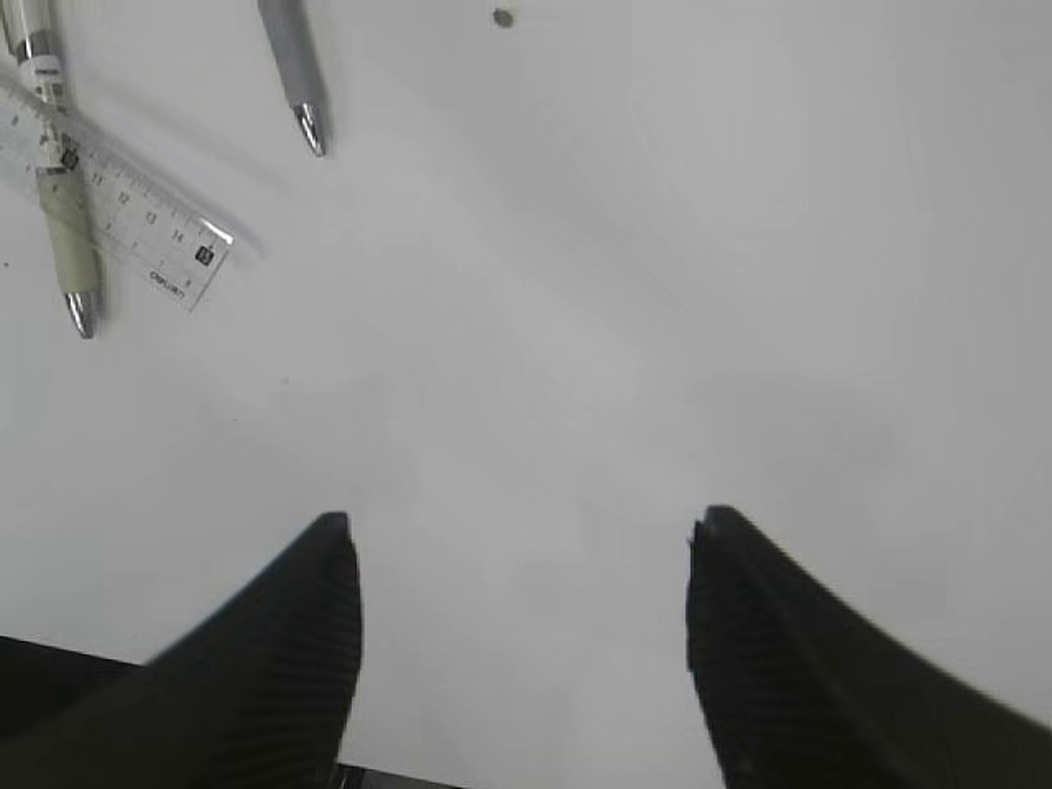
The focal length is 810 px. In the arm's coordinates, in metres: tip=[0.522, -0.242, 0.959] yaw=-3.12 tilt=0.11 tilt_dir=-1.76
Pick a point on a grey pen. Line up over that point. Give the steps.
Grey pen: at (298, 73)
Spot straight below the gripper: (501, 286)
Error right in the image ≈ -0.062 m
Error up in the image ≈ 0.068 m
Image right, in the arm's axes = (cos(yaw), sin(yaw)) = (cos(-3.12), sin(-3.12)) = (-1.000, -0.022)
Image up, in the arm's axes = (-sin(yaw), cos(yaw)) = (0.022, -1.000)
Move = error right × image right + error up × image up = -0.062 × (-1.000, -0.022) + 0.068 × (0.022, -1.000) = (0.063, -0.067) m
Goal = tip + move = (0.522, -0.242) + (0.063, -0.067) = (0.585, -0.309) m
Distance to move = √(0.063² + (-0.067)²) = 0.092 m
Lined up already (within 0.02 m)? 0.092 ≥ 0.02, so no
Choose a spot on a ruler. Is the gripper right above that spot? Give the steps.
Ruler: at (148, 229)
Spot straight below the gripper: (501, 286)
Error right in the image ≈ -0.110 m
Error up in the image ≈ 0.021 m
Image right, in the arm's axes = (cos(yaw), sin(yaw)) = (cos(-3.12), sin(-3.12)) = (-1.000, -0.022)
Image up, in the arm's axes = (-sin(yaw), cos(yaw)) = (0.022, -1.000)
Move = error right × image right + error up × image up = -0.110 × (-1.000, -0.022) + 0.021 × (0.022, -1.000) = (0.110, -0.019) m
Goal = tip + move = (0.522, -0.242) + (0.110, -0.019) = (0.632, -0.261) m
Distance to move = √(0.110² + (-0.019)²) = 0.112 m
Lined up (within 0.02 m)? 0.112 ≥ 0.02, so no
